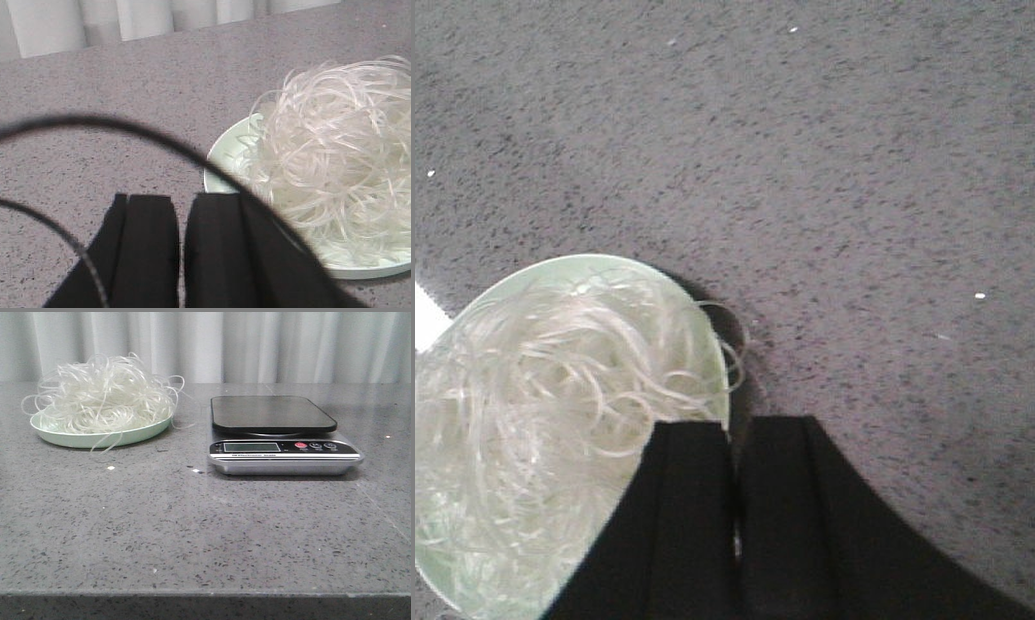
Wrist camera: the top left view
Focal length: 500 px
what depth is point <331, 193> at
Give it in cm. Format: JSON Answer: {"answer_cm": 31.2}
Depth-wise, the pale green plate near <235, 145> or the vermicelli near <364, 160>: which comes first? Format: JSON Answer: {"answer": "vermicelli"}
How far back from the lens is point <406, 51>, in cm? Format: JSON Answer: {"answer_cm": 54.8}
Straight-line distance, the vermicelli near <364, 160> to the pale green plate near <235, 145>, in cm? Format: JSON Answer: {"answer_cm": 12.9}
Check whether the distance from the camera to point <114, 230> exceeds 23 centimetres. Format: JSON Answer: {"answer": false}
